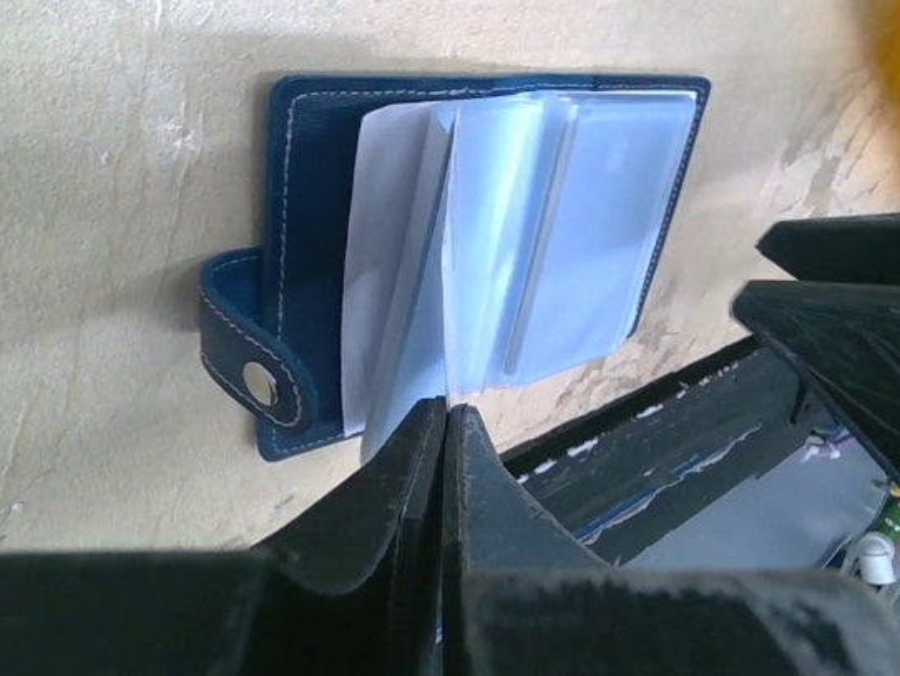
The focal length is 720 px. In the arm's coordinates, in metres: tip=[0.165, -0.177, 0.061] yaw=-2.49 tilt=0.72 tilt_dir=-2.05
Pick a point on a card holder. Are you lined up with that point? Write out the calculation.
Card holder: pixel (271, 286)
Going straight down, the gripper lands at: (340, 319)
Offset right in the picture ≈ -0.015 m
Offset up in the picture ≈ 0.013 m
Picture right, in the arm's axes = (cos(yaw), sin(yaw)) = (cos(-2.49), sin(-2.49)) = (-0.795, -0.606)
Picture up, in the arm's axes = (-sin(yaw), cos(yaw)) = (0.606, -0.795)
Move = offset right × picture right + offset up × picture up = -0.015 × (-0.795, -0.606) + 0.013 × (0.606, -0.795) = (0.020, -0.001) m
New position = tip + move = (0.165, -0.177) + (0.020, -0.001) = (0.185, -0.178) m
Length of the move = √(0.020² + (-0.001)²) = 0.02002 m
Lined up (within 0.02 m)? 0.02002 ≥ 0.02, so no
